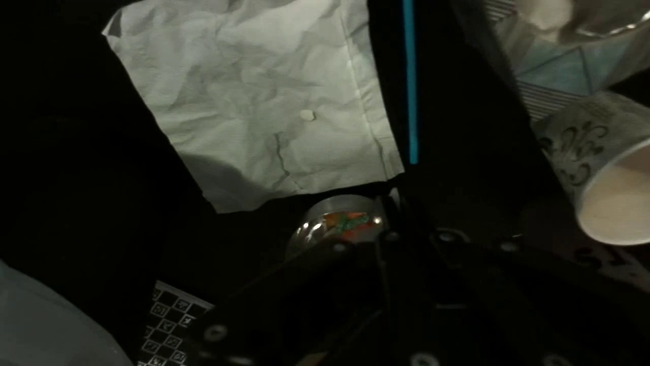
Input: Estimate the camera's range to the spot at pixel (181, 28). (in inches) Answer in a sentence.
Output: The spot at pixel (181, 28) sits 11 inches from the camera.
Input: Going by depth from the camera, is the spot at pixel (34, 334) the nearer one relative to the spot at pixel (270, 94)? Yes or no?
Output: Yes.
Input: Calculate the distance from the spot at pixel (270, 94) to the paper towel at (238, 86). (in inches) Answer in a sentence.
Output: The estimated distance from the paper towel at (238, 86) to the spot at pixel (270, 94) is 1 inch.
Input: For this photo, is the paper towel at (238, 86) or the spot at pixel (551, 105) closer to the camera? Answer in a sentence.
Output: The paper towel at (238, 86) and the spot at pixel (551, 105) differ in depth, and the closer of them is the spot at pixel (551, 105).
